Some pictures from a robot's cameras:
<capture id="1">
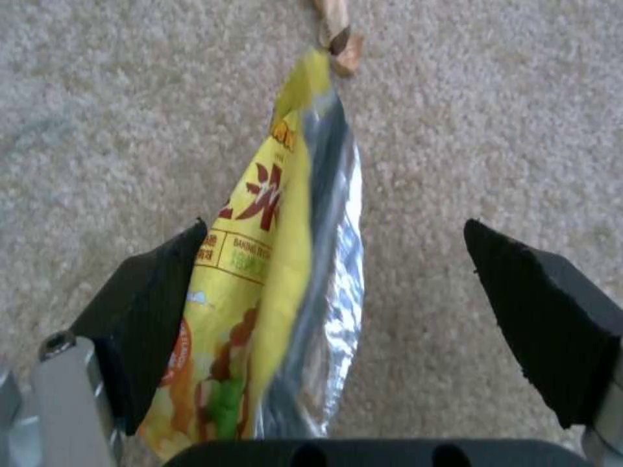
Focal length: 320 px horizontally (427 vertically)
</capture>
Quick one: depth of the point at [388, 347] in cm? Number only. 12
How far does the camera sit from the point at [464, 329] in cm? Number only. 13
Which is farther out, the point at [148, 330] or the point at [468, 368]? point at [468, 368]
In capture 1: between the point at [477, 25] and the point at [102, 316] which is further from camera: point at [477, 25]
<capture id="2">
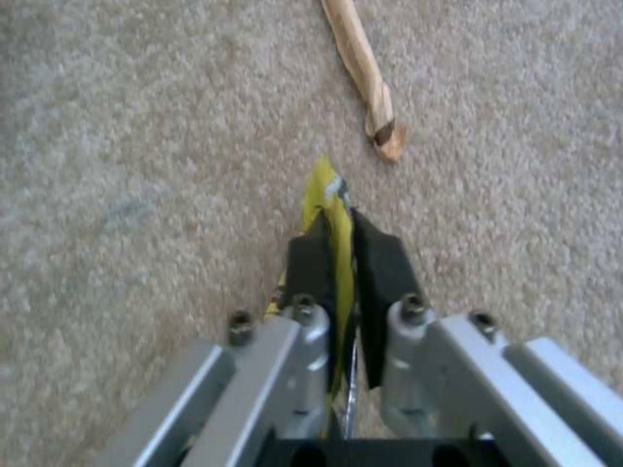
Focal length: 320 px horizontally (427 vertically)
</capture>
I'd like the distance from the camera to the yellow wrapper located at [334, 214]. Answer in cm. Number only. 13
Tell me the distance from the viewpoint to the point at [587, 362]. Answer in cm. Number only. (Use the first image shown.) 7
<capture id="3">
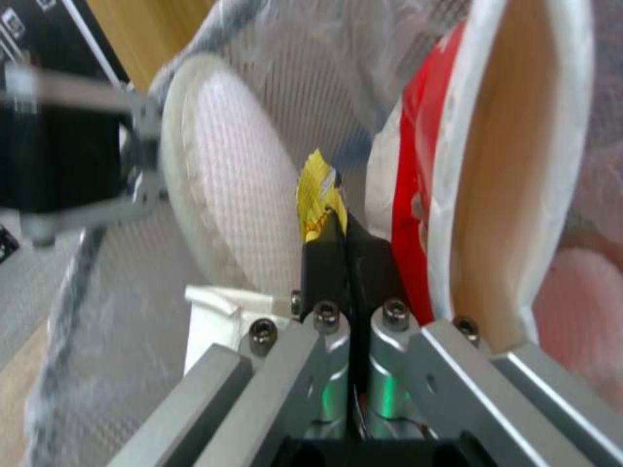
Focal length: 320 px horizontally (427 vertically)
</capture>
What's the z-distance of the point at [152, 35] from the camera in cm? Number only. 48
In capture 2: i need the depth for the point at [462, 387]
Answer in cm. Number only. 7
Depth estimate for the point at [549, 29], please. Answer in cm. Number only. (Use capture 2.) 20
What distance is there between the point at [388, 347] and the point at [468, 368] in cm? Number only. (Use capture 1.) 3
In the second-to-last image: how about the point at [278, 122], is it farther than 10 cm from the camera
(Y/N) Y.
